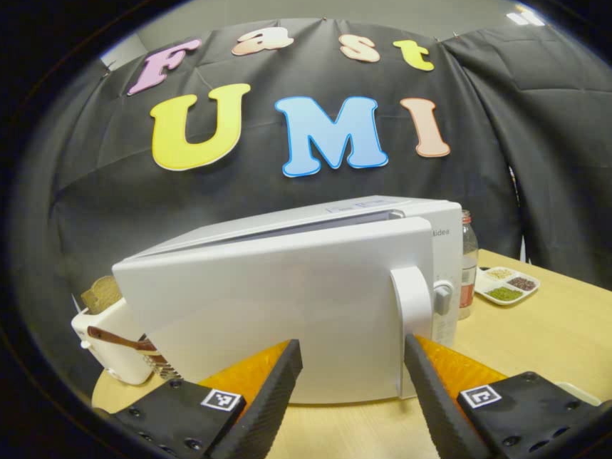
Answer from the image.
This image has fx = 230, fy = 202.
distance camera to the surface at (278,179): 66 centimetres.
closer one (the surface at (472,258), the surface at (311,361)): The surface at (311,361).
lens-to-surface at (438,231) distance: 22 centimetres.
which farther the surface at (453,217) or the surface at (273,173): The surface at (273,173).
